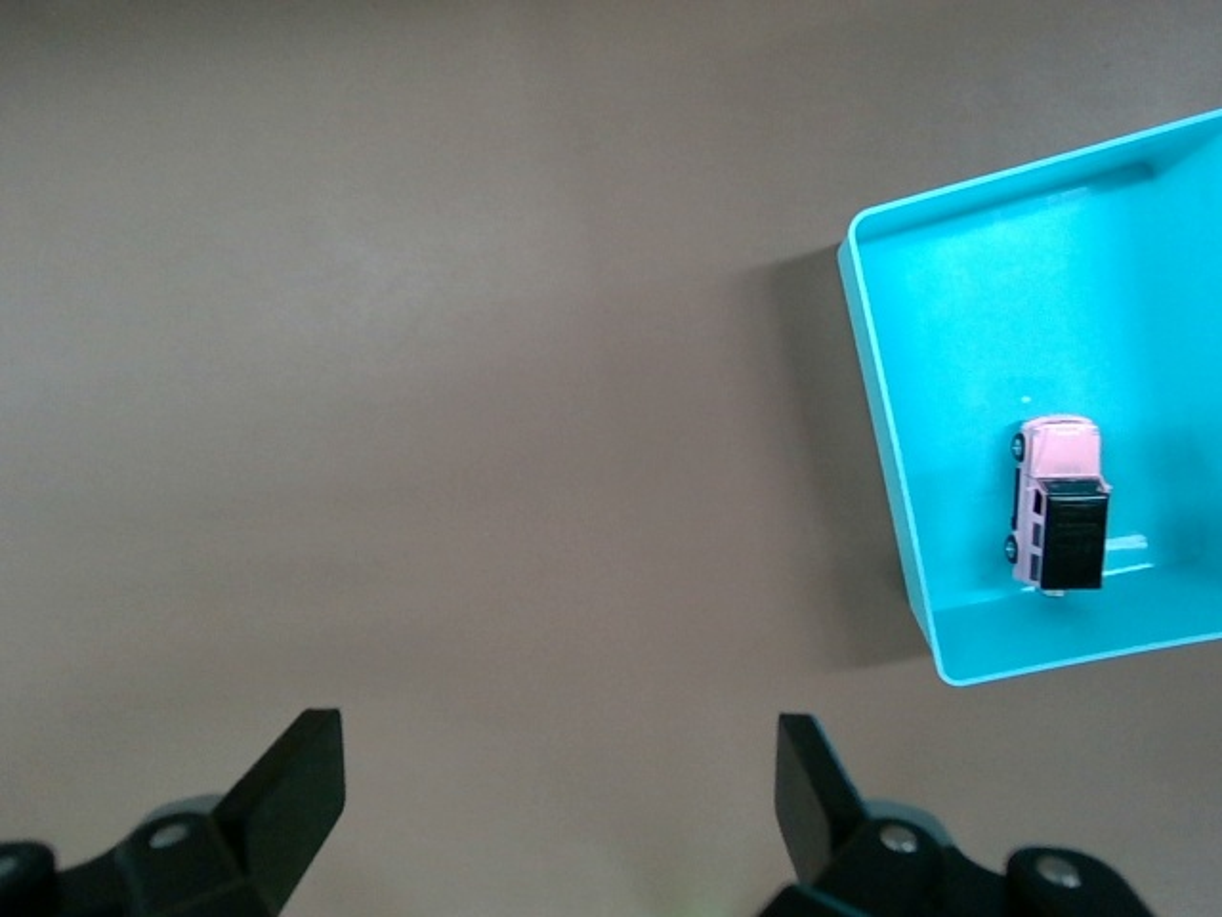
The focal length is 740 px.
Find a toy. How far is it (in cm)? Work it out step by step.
Pixel: (1058, 524)
Edge pixels: (1055, 595), (1062, 415)
Size in the image = sqrt((1062 - 1055)^2 + (595 - 415)^2) = 180 px
Real size: about 12.9 cm
Depth = focal length * real size / size in the image = 740 * 12.9 / 180 = 53.0 cm
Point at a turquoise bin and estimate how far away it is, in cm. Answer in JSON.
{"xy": [1020, 295], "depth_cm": 53.4}
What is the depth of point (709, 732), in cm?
61.7
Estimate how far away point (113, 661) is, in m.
0.675
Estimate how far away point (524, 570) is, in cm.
61.3
